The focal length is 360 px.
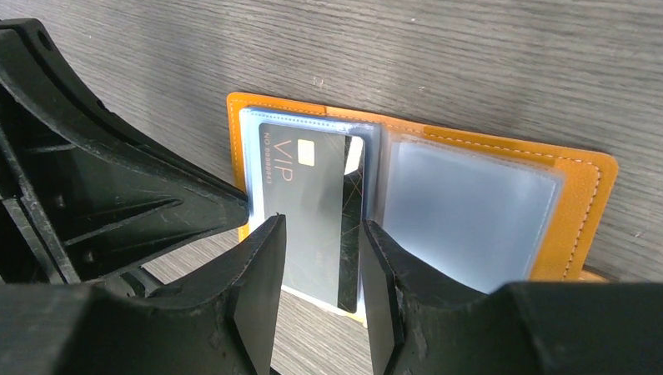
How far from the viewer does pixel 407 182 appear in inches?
5.53

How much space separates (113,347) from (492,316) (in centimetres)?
4.0

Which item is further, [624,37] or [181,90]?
[181,90]

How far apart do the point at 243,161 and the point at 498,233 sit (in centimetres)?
12.7

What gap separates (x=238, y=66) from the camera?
0.574ft

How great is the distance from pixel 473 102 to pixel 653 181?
0.056 m

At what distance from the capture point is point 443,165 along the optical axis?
0.133 meters

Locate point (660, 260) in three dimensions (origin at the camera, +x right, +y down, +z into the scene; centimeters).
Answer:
(10.0, 2.2, 11.0)

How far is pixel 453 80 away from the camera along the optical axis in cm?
12.5

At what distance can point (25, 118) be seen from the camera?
125mm

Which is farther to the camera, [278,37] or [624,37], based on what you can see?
[278,37]

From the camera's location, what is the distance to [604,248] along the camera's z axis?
4.59 inches

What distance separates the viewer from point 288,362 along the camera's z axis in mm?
232

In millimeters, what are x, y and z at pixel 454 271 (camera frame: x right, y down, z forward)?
(48, 33, 141)

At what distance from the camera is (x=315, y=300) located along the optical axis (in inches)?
7.05

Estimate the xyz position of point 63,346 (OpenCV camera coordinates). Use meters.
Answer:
(-0.023, 0.014, 0.030)

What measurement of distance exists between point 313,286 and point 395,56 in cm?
11.1

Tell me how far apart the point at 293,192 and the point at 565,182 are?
0.105m

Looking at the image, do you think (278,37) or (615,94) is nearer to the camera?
(615,94)

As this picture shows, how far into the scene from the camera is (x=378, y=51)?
136 millimetres

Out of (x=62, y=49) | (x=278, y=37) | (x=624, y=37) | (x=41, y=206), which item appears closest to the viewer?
(x=624, y=37)

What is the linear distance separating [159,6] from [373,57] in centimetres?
13.0

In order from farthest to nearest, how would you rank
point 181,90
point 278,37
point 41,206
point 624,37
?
1. point 181,90
2. point 278,37
3. point 41,206
4. point 624,37
